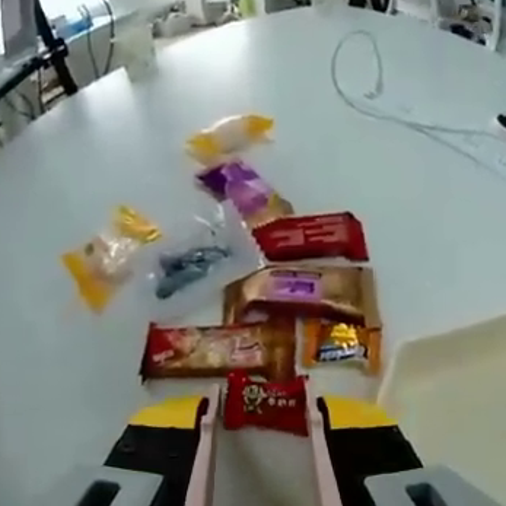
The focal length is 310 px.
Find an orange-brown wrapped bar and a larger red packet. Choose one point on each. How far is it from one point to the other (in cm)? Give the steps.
Orange-brown wrapped bar: pixel (216, 349), depth ≈ 15.3 cm
Larger red packet: pixel (311, 236), depth ≈ 18.7 cm
Offset across the image ≈ 8.0 cm
Depth offset = 18.7 - 15.3 = 3.4 cm
Straight-line distance = √(offset across the image² + depth offset²) = √(8.0² + 3.4²) = 8.7 cm
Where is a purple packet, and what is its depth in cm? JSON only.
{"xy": [241, 188], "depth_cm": 20.5}
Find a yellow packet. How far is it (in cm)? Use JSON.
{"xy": [226, 136], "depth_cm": 25.2}
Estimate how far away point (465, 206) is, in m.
0.20
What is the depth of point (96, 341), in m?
0.17
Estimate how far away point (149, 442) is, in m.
0.07
